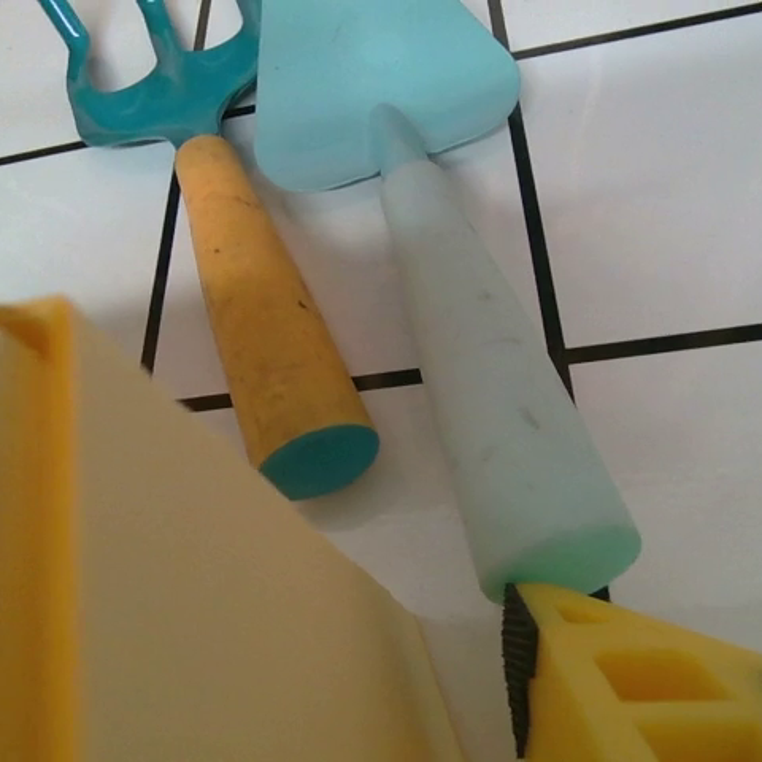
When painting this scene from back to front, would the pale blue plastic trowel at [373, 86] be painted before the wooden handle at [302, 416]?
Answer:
Yes.
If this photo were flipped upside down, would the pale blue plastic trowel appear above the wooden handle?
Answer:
No.
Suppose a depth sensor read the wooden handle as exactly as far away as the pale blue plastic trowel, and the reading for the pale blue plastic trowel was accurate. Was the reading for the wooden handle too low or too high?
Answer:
Too high.
